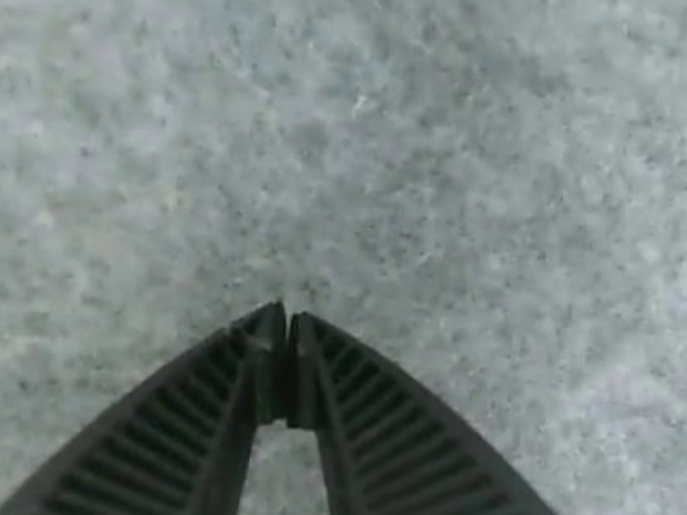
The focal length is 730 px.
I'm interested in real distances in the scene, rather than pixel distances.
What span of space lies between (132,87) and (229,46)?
1.8cm

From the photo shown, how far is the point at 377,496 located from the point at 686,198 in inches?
3.88

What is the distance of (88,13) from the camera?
122mm

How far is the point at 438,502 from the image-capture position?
0.289 ft

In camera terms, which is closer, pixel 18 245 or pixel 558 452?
pixel 18 245

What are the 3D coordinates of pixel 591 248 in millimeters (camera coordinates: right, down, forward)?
(49, -2, 146)

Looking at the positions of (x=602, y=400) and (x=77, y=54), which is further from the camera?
(x=602, y=400)

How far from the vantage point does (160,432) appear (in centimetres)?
9.8

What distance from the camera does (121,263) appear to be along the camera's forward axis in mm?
125

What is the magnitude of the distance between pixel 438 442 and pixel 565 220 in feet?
0.213

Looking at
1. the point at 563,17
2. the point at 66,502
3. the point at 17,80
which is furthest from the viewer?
the point at 563,17

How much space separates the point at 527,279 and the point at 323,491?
0.055m

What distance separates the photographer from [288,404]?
12.3cm

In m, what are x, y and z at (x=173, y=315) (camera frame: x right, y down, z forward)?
(-0.029, 0.010, 0.128)

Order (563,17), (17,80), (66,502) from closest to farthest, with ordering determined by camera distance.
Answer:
(66,502) < (17,80) < (563,17)

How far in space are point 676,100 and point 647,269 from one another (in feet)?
0.115

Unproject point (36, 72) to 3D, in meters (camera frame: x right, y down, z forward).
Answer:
(-0.051, -0.031, 0.120)

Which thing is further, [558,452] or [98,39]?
[558,452]

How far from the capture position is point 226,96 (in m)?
0.128

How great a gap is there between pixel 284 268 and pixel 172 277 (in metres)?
0.020

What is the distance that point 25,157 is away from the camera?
0.121 metres

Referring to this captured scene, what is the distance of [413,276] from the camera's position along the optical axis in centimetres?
13.8

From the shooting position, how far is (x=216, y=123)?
12.7 cm
